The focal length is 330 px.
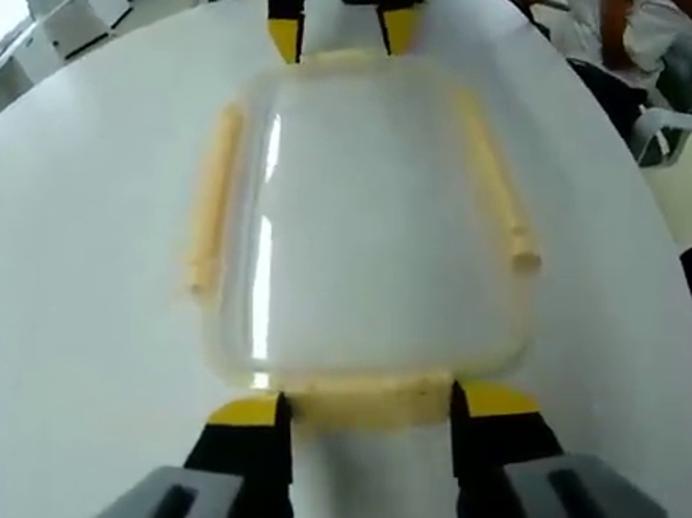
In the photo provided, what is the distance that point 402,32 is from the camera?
0.175m

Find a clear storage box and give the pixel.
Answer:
(367, 225)

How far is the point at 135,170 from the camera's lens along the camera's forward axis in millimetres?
188

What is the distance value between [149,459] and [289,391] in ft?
0.277

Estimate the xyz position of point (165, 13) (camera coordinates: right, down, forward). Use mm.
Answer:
(-1711, -2186, 2060)

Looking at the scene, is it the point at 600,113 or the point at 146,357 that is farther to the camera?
the point at 600,113

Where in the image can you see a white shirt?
(653,25)

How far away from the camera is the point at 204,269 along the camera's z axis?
0.469 ft

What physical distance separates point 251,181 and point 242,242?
3.7cm

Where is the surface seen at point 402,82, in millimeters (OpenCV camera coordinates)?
(36, -116, 194)

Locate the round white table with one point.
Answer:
(44, 335)

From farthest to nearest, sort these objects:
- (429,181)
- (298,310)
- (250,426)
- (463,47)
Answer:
1. (463,47)
2. (429,181)
3. (298,310)
4. (250,426)

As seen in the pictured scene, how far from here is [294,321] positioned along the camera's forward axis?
13.7 centimetres

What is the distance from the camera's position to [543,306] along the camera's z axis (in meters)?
0.130

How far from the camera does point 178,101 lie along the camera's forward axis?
21.4 centimetres

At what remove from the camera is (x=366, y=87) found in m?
0.194

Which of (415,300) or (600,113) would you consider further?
(600,113)

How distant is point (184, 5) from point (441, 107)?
10.698ft

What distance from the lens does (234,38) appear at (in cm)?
24.9

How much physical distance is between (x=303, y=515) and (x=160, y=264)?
138 millimetres
